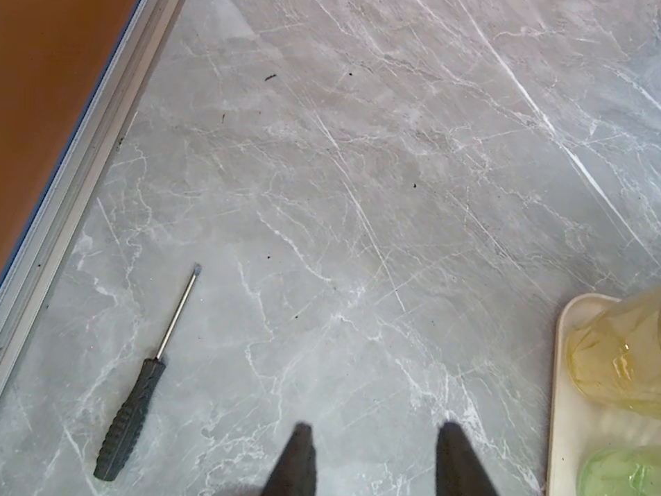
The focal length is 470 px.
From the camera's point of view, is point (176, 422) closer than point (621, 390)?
No

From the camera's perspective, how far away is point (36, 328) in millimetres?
390

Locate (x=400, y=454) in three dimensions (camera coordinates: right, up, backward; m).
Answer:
(0.054, -0.141, -0.364)

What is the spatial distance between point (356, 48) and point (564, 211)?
0.252 meters

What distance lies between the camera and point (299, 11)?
46.8 cm

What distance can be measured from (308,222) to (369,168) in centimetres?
7.3

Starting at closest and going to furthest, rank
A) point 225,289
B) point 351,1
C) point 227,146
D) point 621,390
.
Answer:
1. point 621,390
2. point 225,289
3. point 227,146
4. point 351,1

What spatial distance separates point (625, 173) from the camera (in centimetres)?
42.3

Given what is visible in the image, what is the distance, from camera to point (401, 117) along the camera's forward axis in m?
0.436

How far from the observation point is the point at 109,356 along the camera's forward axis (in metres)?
0.384

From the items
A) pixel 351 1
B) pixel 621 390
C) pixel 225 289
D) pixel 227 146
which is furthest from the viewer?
pixel 351 1

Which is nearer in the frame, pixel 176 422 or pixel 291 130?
pixel 176 422

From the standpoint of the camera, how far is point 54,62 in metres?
0.424

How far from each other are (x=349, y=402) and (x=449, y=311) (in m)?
0.104

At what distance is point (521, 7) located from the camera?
47.3 cm

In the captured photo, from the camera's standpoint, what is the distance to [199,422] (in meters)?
0.372

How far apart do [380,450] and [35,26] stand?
16.50 inches

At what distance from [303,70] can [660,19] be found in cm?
41.2

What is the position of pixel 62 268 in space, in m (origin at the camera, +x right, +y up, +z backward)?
(-0.211, -0.012, -0.401)

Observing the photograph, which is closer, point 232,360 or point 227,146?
point 232,360

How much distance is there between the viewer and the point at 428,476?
0.360m

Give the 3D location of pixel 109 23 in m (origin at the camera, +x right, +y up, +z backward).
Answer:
(-0.224, 0.217, -0.480)

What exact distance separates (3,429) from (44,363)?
45mm
